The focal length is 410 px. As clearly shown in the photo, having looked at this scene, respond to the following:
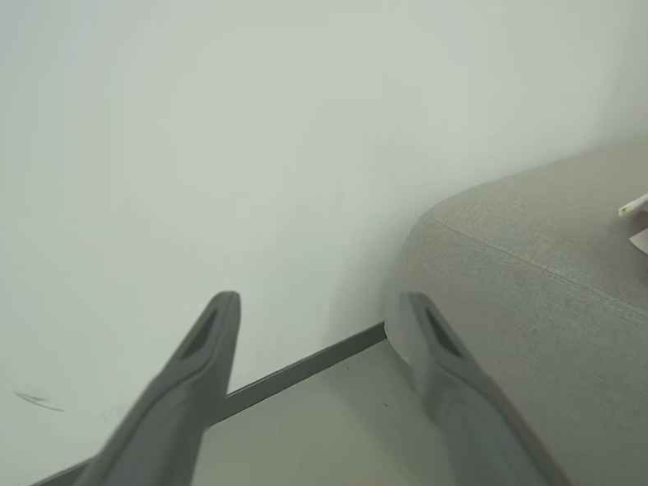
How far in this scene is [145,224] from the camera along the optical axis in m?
0.446

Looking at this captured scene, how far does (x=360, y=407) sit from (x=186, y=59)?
551 millimetres

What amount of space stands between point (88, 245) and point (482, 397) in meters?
0.444

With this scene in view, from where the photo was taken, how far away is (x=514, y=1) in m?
0.603

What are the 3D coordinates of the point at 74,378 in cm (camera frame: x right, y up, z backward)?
(-29.4, -16.0, -47.0)

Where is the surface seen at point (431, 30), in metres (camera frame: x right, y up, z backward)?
(0.148, 0.290, -0.547)

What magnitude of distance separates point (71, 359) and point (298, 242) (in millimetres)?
312

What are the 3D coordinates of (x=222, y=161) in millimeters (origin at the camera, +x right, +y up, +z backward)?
(-116, 93, -465)

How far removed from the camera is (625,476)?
1.137ft

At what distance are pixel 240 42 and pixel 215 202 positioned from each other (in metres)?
0.178

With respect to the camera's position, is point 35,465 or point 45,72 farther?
point 35,465

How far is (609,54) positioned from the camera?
2.654 feet

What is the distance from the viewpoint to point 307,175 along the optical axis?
1.767ft

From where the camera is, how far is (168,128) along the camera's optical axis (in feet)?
1.368

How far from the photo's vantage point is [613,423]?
0.349 metres

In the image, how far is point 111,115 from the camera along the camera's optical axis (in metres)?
0.384

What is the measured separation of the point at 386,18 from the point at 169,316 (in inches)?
18.24

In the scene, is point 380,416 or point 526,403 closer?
point 526,403

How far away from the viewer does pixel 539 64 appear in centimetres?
69.8

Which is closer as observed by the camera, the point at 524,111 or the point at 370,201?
the point at 370,201

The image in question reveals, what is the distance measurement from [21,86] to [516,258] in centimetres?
49.8

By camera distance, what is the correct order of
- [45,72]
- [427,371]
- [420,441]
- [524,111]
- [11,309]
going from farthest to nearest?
[524,111] → [420,441] → [11,309] → [45,72] → [427,371]

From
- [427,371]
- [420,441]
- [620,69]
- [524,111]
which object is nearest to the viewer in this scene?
[427,371]
